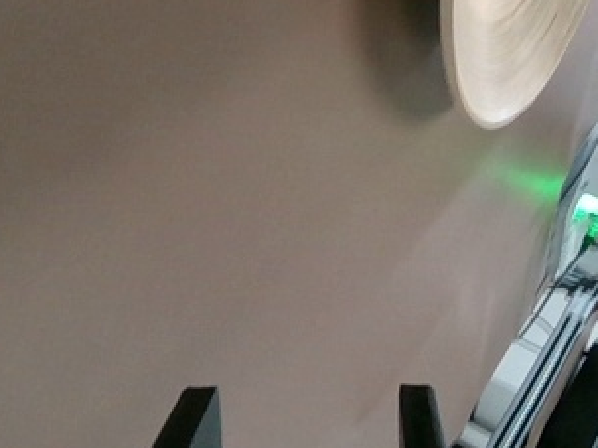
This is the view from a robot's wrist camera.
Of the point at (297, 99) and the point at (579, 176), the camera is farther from the point at (579, 176).
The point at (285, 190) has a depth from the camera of 38.0 centimetres.
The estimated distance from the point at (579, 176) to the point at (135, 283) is 83.0 centimetres.
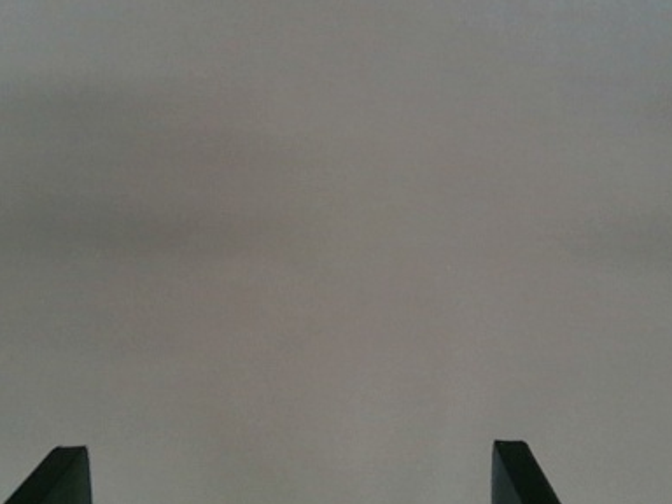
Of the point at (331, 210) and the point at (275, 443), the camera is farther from the point at (275, 443).
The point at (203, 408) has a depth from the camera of 61.8 centimetres.
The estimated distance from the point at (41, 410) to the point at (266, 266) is 25.3 centimetres.
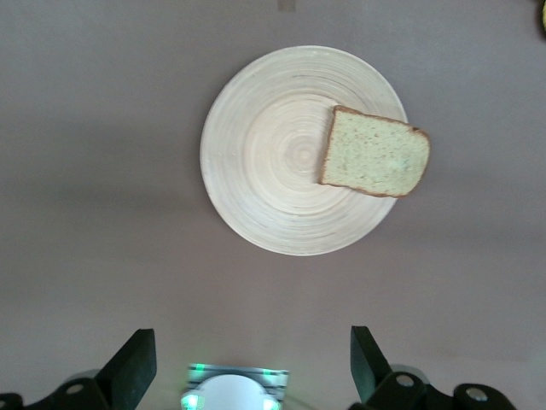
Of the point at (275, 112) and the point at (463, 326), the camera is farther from the point at (463, 326).
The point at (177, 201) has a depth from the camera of 52.5 centimetres.
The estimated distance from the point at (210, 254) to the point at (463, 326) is 51.0 centimetres.
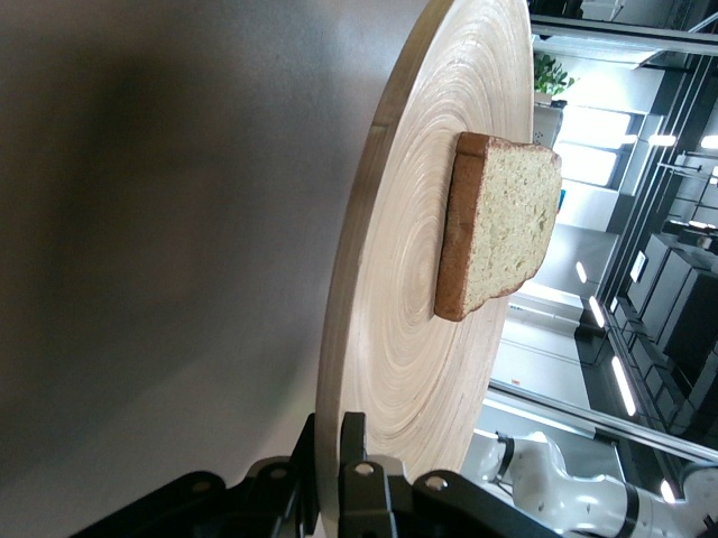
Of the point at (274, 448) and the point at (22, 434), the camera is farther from the point at (274, 448).
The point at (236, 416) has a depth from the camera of 28.1 centimetres.
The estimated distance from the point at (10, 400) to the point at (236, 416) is 15.9 centimetres.
